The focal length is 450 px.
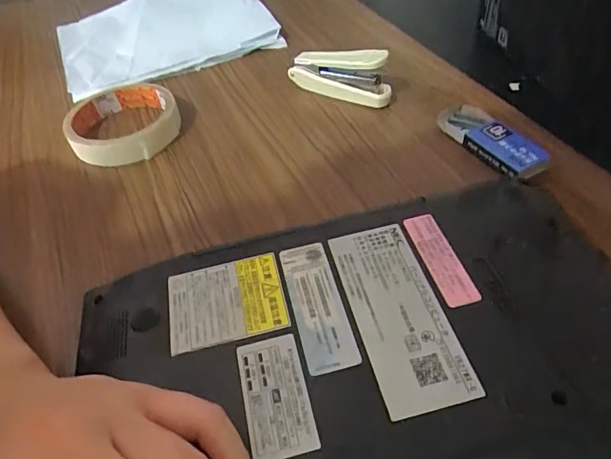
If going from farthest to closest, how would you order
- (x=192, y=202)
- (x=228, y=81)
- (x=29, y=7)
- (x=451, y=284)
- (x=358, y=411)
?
1. (x=29, y=7)
2. (x=228, y=81)
3. (x=192, y=202)
4. (x=451, y=284)
5. (x=358, y=411)

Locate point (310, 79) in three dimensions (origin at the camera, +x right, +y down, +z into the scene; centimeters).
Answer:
(0.4, -13.0, 39.5)

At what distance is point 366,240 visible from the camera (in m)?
0.235

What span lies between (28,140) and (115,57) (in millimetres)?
137

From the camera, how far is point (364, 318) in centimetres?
20.7

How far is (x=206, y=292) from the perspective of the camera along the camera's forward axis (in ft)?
0.735

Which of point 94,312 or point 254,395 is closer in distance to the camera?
point 254,395

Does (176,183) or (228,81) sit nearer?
(176,183)

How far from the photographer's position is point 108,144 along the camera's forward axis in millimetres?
346

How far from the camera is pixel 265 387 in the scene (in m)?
0.189

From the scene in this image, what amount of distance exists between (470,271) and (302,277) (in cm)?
8.2

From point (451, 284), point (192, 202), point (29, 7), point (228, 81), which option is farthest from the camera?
point (29, 7)

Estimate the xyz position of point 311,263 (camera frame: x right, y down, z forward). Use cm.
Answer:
(0.3, 1.7, 22.9)

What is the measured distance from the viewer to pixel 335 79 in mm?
386

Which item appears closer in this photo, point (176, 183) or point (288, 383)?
point (288, 383)

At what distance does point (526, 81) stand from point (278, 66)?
0.223 metres

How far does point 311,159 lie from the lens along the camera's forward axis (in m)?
0.355

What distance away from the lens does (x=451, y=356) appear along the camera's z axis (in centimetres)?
19.0

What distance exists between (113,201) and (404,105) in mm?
237

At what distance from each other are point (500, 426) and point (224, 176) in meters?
0.250

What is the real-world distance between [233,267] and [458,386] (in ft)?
0.387

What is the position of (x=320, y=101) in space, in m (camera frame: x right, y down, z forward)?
(0.013, -0.114, 0.404)

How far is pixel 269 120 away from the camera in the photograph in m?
0.392
